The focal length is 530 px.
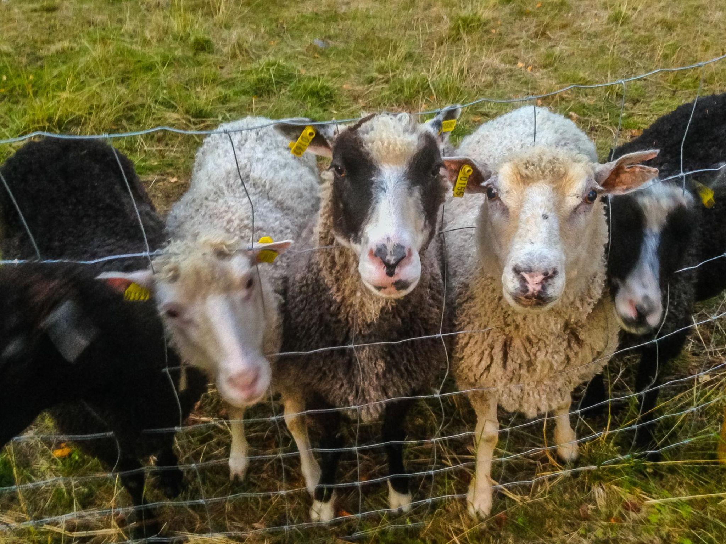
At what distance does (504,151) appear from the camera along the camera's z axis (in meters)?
3.27

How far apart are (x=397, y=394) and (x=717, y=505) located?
59.9 inches

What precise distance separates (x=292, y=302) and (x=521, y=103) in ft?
12.4

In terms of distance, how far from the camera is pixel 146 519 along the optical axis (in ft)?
8.05

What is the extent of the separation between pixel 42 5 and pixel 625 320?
779 centimetres

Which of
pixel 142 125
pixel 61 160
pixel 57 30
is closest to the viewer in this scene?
pixel 61 160

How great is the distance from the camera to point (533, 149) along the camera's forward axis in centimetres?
223

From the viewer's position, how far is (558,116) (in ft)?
12.2

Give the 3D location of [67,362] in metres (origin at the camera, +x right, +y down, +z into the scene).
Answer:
(-0.99, 0.30, 1.78)

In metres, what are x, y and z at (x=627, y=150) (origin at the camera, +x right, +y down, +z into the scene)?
(1.63, -0.75, 3.29)

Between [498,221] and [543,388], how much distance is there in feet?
2.70

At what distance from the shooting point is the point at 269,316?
7.36ft

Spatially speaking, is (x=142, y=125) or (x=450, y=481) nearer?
(x=450, y=481)

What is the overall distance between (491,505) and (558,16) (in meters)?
6.35

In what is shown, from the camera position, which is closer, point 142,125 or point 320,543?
point 320,543

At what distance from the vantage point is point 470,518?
8.30 feet

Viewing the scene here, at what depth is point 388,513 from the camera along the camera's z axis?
2592 mm

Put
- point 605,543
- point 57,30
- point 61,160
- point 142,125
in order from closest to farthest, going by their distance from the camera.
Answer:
point 605,543
point 61,160
point 142,125
point 57,30

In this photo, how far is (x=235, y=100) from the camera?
5.29 meters

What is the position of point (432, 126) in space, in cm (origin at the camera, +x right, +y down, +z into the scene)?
(31, -64, 235)

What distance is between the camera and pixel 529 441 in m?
2.88

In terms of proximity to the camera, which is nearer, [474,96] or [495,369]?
[495,369]

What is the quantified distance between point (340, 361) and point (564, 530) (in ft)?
4.23
